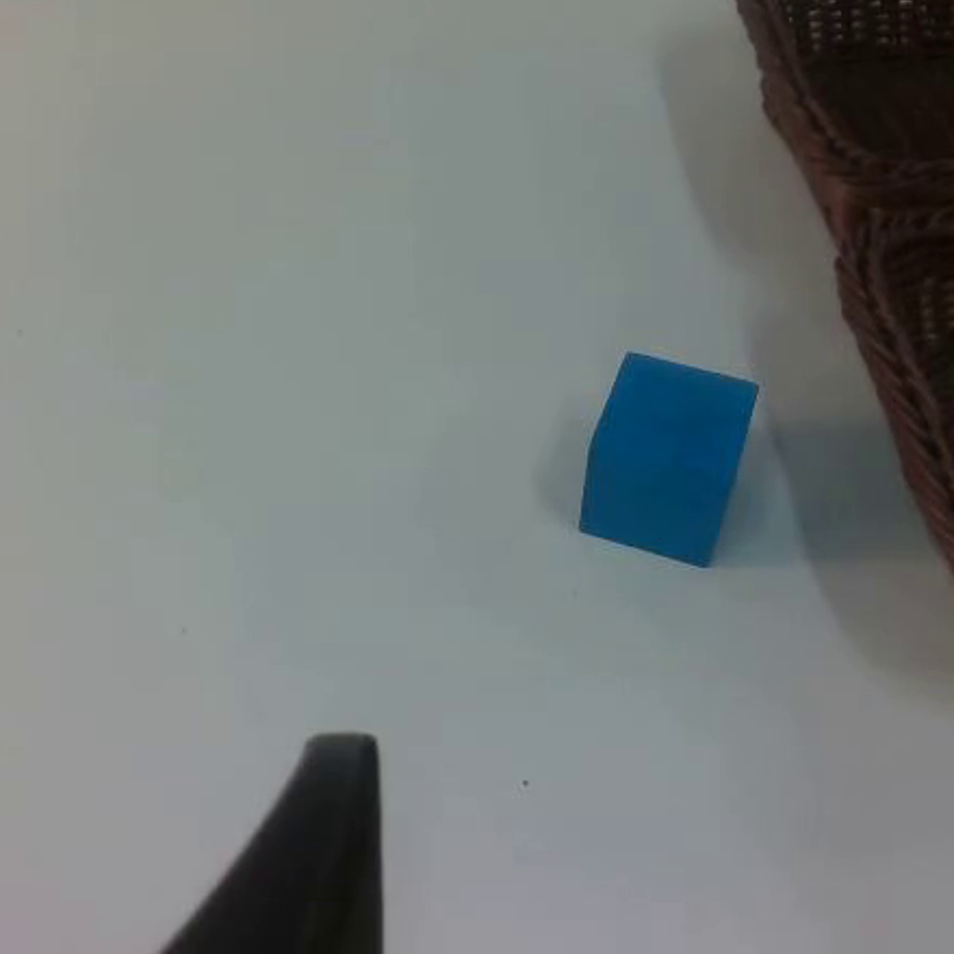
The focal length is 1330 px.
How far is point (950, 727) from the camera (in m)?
0.44
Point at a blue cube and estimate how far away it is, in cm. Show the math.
Location: (675, 421)
Opposite edges: (639, 547), (687, 367)
Size in the image = √((687 − 639)² + (547 − 367)²) = 186 px
True size ≈ 6.7 cm
Distance = focal length × true size ÷ size in the image = 1330 × 6.7 ÷ 186 = 47.9 cm
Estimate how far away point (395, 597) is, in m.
0.48
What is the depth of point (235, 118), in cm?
66.4
